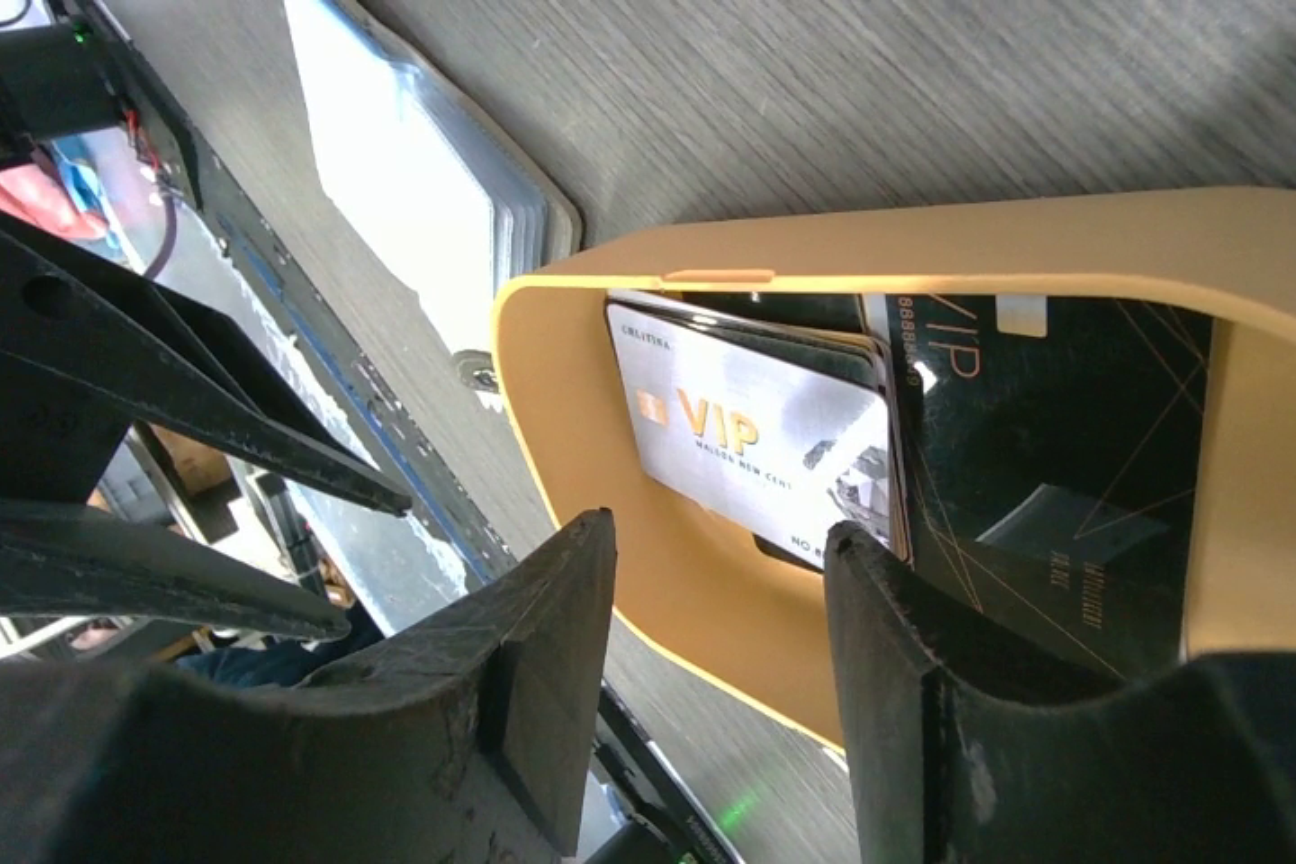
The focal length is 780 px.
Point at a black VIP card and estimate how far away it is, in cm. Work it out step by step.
Position in the image: (1052, 386)
Edges: (906, 470), (1193, 495)
Size in the image = sqrt((1193 - 906)**2 + (495 - 470)**2) = 288 px
Physical size ~ 4.8 cm
Depth = focal length * physical size / size in the image = 780 * 4.8 / 288 = 13.0 cm
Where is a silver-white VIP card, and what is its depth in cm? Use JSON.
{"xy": [760, 432], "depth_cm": 16.8}
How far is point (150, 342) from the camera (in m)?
0.15
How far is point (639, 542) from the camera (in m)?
0.21
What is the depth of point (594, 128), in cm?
19.0
